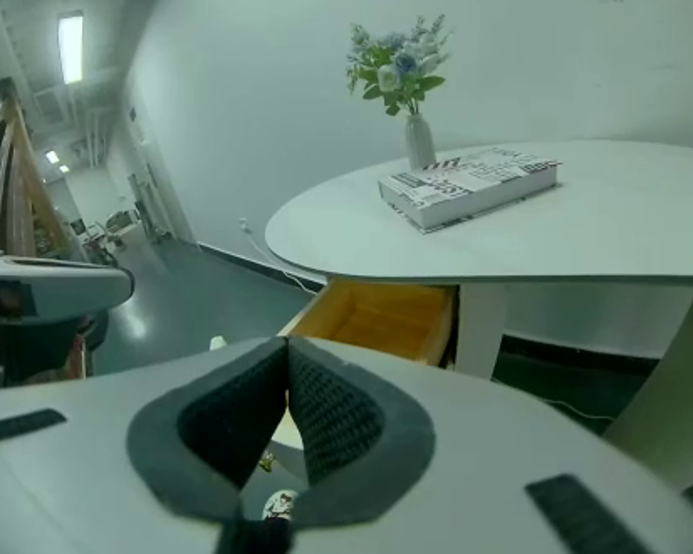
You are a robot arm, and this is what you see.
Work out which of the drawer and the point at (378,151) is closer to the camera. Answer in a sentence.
Between the drawer and the point at (378,151), the one closer to the camera is the drawer.
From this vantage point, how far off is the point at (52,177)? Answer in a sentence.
Relative to the camera, the point at (52,177) sits at a depth of 2112 mm.
